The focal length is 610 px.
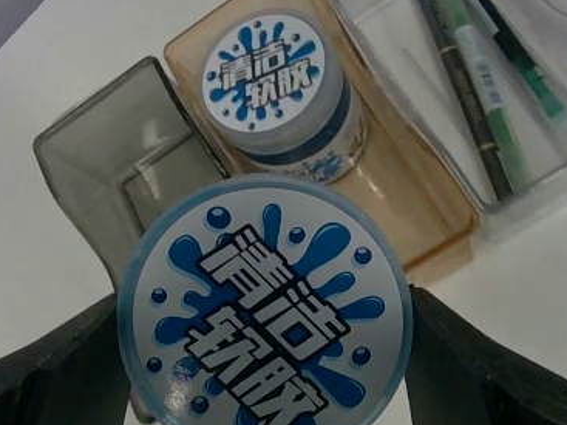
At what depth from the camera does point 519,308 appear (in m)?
0.271

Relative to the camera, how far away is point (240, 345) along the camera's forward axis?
13.1 cm

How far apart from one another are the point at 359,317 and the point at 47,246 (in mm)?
293

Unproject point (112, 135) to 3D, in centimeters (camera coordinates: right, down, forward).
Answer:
(-8.9, -4.0, 31.8)

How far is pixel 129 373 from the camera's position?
13.1 centimetres

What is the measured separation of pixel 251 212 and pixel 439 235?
7.18 inches

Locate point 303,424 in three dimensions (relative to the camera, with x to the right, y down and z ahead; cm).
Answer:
(0.4, 4.6, 13.1)

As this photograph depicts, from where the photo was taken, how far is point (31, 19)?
43.7 cm

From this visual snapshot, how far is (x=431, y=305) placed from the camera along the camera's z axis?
0.416ft

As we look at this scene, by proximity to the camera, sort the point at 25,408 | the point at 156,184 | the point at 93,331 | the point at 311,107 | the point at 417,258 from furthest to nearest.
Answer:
the point at 156,184
the point at 417,258
the point at 311,107
the point at 93,331
the point at 25,408

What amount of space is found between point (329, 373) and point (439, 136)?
0.202m

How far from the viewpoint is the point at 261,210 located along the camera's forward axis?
0.419ft

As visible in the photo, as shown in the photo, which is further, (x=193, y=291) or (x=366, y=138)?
(x=366, y=138)

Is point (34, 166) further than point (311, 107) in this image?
Yes

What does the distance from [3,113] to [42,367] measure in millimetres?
370

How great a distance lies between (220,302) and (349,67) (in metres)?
0.180

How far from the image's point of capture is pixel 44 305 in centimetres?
36.2

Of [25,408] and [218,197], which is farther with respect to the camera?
[218,197]

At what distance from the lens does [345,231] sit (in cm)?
12.7

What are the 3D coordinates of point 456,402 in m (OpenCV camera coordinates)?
(0.028, 0.031, 0.097)

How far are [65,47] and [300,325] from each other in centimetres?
35.1

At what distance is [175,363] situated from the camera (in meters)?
0.131

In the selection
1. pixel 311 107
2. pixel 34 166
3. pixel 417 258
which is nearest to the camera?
pixel 311 107
